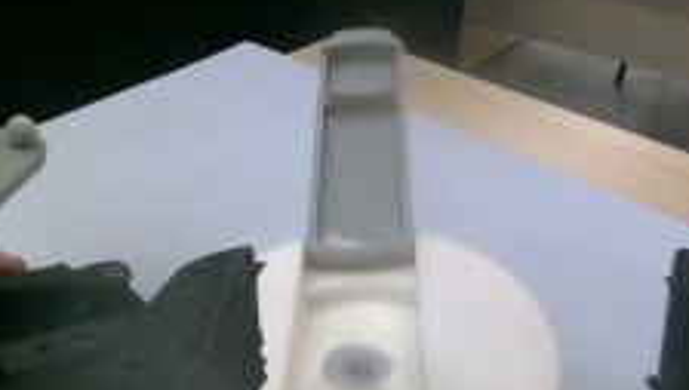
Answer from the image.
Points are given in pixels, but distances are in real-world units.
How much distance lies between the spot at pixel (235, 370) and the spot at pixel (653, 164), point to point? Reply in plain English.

Measured point to point, the spot at pixel (235, 370) and the spot at pixel (653, 164) are 38.6 centimetres apart.

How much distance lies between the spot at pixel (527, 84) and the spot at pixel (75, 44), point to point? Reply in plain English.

Measured point to point, the spot at pixel (527, 84) and the spot at pixel (75, 44) are 145.7 centimetres apart.

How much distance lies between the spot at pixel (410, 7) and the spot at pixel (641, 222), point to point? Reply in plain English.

Measured point to point, the spot at pixel (410, 7) and the spot at pixel (641, 222) are 96.5 centimetres apart.

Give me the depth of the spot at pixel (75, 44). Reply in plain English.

The spot at pixel (75, 44) lies at roughly 78.8 centimetres from the camera.

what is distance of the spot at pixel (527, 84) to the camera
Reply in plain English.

The z-distance from the camera to the spot at pixel (527, 84) is 196.8 centimetres.

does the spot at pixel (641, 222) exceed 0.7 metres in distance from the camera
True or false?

False

